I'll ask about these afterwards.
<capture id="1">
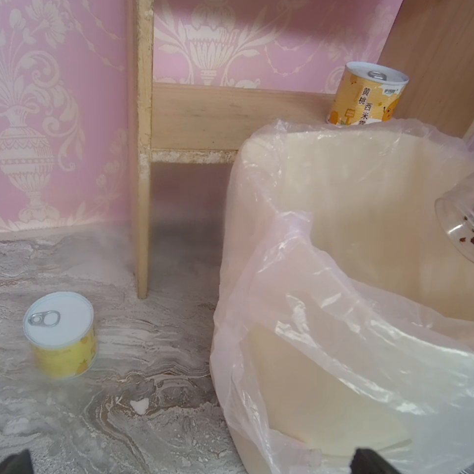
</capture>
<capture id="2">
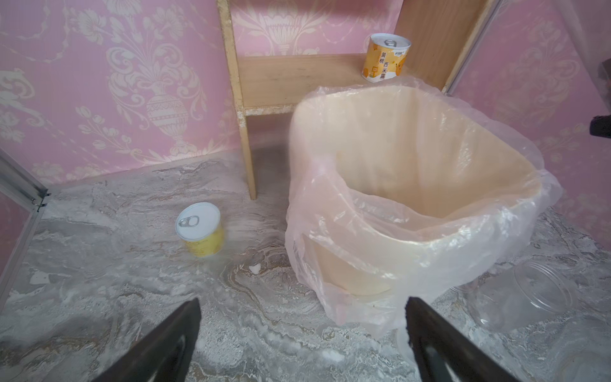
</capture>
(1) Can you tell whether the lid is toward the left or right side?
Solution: left
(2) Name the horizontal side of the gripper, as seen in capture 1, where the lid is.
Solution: left
